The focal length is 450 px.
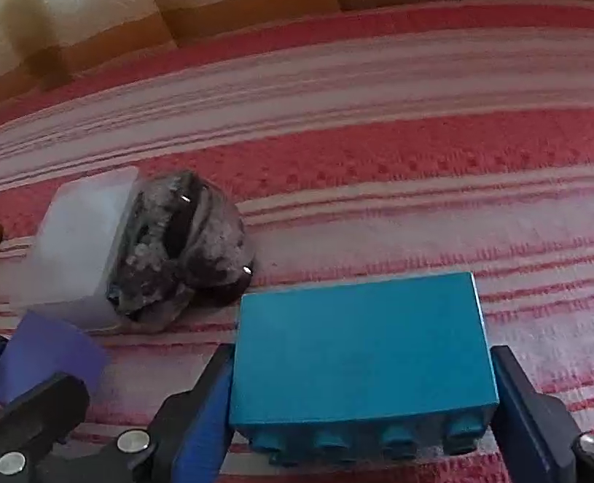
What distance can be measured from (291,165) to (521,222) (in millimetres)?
111

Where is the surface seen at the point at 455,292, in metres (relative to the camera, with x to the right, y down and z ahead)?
(0.040, 0.013, 0.108)

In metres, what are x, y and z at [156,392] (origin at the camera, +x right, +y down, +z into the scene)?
(-0.051, 0.053, 0.148)

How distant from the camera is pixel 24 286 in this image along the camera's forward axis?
0.166 meters

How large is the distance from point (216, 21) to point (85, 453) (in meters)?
0.351

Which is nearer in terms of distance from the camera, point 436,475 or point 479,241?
point 436,475

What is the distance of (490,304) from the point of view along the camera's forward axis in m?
0.143

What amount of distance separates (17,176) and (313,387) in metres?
0.296

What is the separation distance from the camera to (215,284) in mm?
159

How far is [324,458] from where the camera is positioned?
0.104m

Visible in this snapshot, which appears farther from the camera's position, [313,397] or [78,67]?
[78,67]

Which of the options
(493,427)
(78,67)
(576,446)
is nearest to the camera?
(576,446)

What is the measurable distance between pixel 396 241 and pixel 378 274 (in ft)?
0.059

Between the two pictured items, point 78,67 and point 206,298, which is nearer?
point 206,298

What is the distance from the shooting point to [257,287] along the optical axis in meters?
0.171

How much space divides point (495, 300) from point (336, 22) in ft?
0.930

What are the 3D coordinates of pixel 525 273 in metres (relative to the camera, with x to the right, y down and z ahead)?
(0.083, 0.012, 0.148)

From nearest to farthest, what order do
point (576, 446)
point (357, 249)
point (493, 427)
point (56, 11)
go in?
point (576, 446) < point (493, 427) < point (357, 249) < point (56, 11)

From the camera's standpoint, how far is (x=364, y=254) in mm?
171

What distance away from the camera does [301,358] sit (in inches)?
4.19

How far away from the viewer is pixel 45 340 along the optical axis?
138 millimetres

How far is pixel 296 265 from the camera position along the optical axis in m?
0.174

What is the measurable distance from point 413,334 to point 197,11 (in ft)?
1.177
